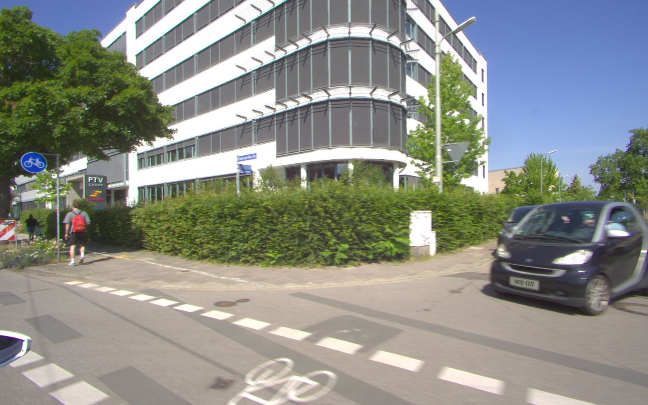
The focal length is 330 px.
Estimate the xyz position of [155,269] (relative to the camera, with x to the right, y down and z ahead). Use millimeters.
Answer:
(-4436, 1539, 8705)

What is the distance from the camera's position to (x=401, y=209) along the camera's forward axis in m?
9.28

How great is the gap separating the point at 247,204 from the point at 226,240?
1.28 m

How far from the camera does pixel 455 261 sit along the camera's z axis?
9.44m

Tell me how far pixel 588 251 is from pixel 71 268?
11.3m

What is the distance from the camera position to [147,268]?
871cm

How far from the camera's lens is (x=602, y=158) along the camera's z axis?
230 ft

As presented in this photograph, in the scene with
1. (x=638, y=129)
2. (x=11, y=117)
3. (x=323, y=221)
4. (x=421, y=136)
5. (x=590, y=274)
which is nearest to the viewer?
(x=590, y=274)

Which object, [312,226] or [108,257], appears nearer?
[312,226]

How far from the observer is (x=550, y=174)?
63.9 metres

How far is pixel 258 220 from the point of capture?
29.1 feet

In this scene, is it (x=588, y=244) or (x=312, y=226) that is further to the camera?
(x=312, y=226)

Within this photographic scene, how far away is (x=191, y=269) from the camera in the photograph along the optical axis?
8412mm

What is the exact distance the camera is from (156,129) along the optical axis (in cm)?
1470

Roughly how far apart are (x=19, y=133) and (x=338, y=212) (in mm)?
9625

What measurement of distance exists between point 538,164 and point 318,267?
2724 inches

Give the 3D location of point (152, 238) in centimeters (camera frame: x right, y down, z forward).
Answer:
(-635, 105, 1226)

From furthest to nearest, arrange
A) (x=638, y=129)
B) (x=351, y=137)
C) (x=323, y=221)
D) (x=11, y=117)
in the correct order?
(x=638, y=129), (x=351, y=137), (x=11, y=117), (x=323, y=221)

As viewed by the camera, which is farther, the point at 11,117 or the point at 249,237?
the point at 11,117

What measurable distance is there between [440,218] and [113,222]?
14.0 metres

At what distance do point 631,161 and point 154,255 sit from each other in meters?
86.1

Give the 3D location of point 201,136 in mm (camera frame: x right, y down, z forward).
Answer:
(-9381, -5289, 25280)

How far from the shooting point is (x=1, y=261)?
34.9ft
